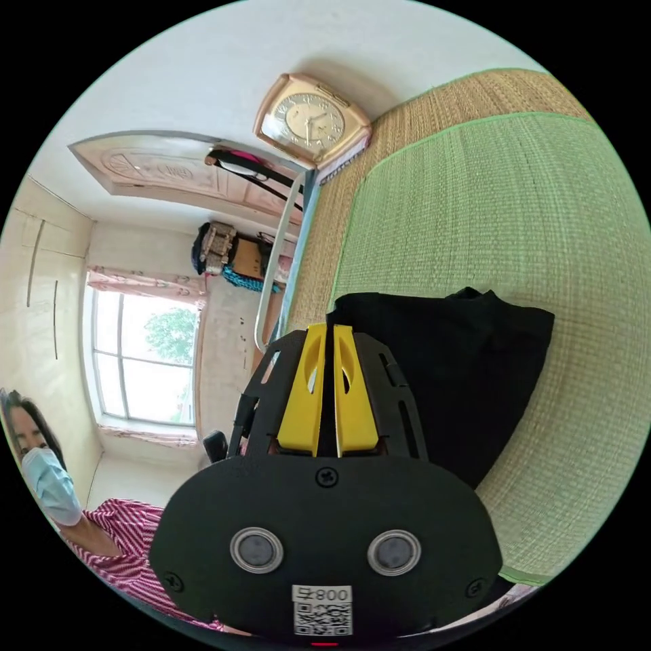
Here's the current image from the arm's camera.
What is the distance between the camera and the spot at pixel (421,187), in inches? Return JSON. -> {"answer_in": 11.7}
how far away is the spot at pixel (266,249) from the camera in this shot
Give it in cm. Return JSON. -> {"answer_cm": 208.4}
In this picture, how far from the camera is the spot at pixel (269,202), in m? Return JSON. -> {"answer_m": 1.360}
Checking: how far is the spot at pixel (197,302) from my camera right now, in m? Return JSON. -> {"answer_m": 2.347}
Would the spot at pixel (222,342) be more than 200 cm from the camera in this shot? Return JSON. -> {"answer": true}
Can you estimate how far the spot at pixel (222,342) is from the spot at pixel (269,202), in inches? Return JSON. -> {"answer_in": 86.0}
